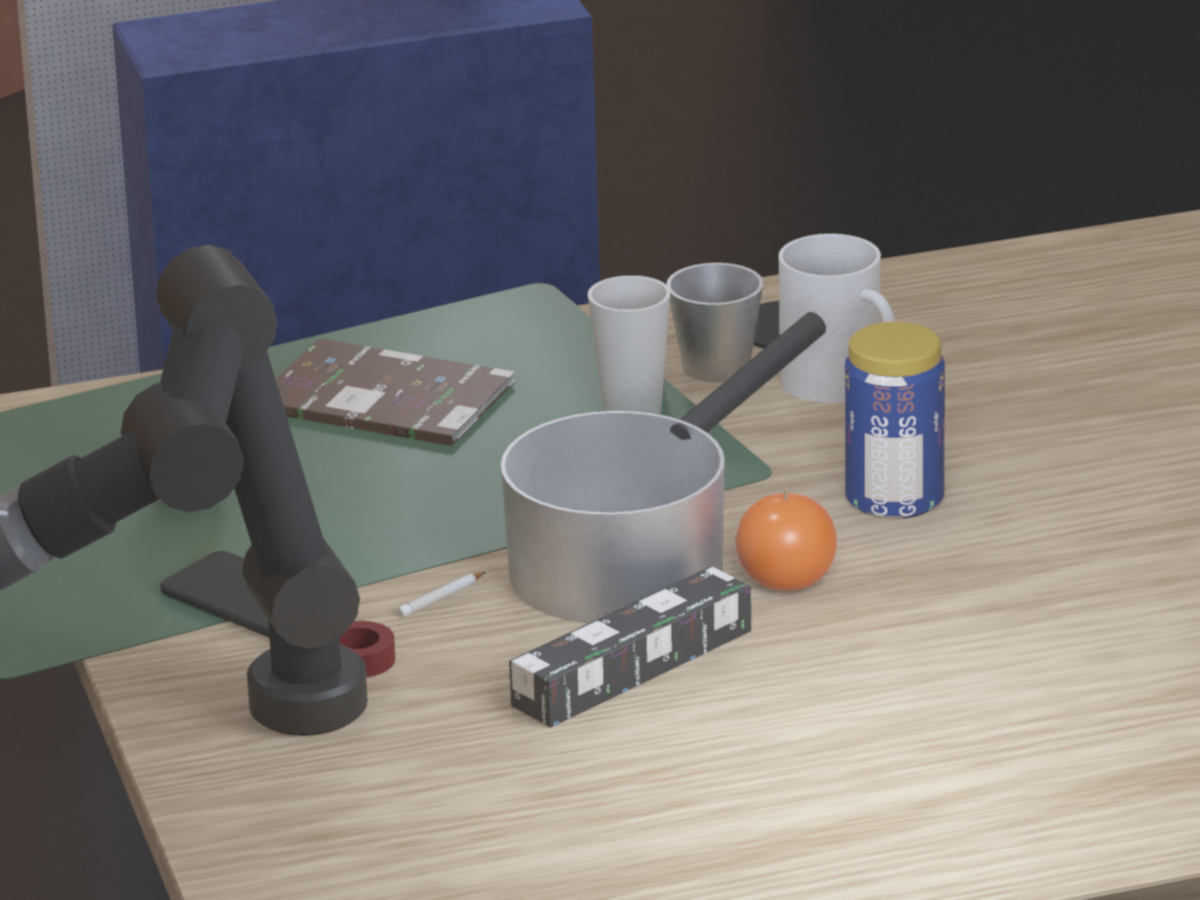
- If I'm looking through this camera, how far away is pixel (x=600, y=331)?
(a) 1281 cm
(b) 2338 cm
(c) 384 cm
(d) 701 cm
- c
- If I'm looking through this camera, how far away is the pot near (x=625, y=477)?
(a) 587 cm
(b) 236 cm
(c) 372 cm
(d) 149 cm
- c
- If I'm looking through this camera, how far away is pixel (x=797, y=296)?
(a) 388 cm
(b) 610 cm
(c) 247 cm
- a
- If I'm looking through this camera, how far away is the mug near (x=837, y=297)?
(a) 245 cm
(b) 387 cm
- b
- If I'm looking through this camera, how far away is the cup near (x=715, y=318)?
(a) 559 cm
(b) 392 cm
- b
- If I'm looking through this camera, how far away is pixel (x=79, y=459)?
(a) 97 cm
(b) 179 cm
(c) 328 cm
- c
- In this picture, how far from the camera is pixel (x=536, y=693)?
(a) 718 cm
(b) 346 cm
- b
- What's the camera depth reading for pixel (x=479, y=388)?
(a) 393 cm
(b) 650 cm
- a
